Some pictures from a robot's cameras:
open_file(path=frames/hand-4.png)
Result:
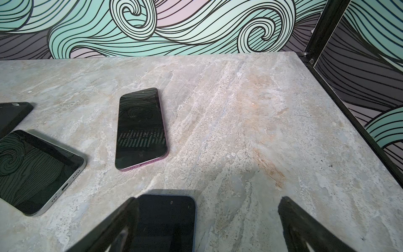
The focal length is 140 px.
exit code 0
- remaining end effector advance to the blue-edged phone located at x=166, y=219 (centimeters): 2.7
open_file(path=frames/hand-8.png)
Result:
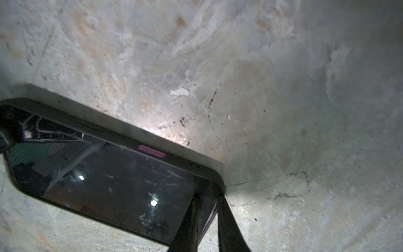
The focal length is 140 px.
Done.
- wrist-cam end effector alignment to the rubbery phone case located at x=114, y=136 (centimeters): left: 6.0, then up: 3.9
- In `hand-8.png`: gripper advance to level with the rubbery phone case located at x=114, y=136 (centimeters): 1.9
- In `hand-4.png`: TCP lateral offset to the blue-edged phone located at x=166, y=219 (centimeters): left: 4.1
